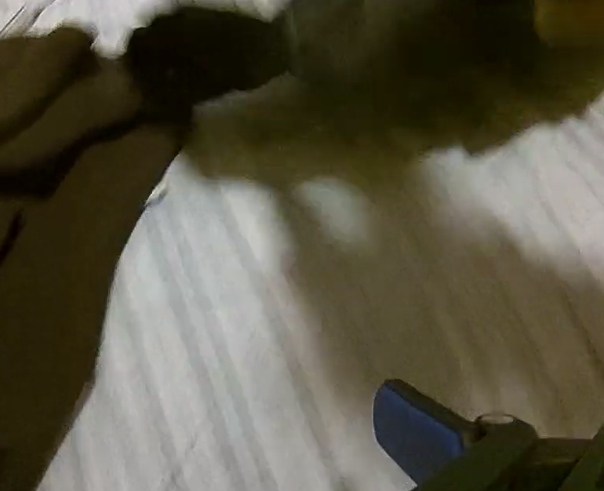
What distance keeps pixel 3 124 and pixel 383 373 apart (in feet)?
0.610

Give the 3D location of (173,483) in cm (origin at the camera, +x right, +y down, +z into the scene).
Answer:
(-4.1, 8.0, 18.1)

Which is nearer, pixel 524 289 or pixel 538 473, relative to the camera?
pixel 538 473

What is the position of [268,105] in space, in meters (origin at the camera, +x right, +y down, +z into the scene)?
(-0.016, -0.070, 0.289)

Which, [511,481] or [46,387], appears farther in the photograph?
[46,387]

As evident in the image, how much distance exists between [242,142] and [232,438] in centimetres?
14.2

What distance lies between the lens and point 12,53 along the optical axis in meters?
0.252

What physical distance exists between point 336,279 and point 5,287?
0.429ft

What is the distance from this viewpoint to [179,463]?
0.606ft

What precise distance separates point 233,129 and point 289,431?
150mm

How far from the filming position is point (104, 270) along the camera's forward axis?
0.712ft

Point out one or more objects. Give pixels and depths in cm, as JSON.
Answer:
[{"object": "pale striped grey cover", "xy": [274, 331], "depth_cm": 21.6}]

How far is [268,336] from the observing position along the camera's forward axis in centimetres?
21.5

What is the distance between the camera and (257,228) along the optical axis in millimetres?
245

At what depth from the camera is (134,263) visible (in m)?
0.226

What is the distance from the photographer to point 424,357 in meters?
0.215

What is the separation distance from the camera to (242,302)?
0.222 meters

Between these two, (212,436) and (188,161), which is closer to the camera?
(212,436)
